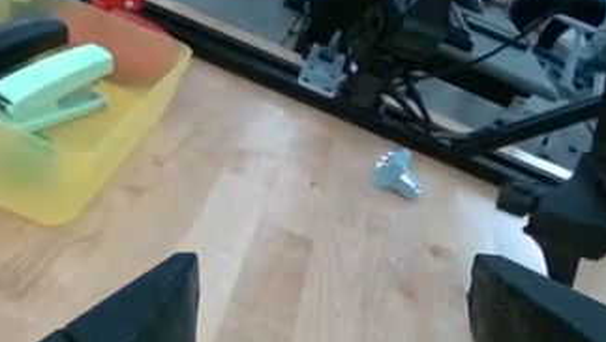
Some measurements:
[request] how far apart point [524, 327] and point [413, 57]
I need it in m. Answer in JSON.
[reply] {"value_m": 0.681}
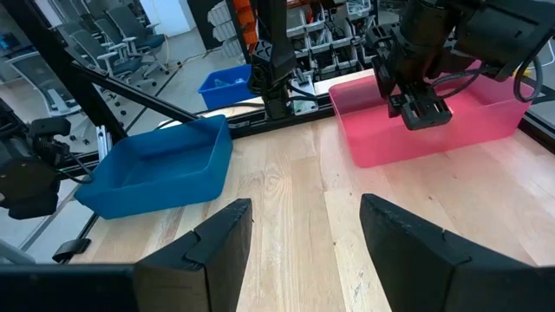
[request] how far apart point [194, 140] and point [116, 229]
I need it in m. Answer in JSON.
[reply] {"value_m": 0.222}
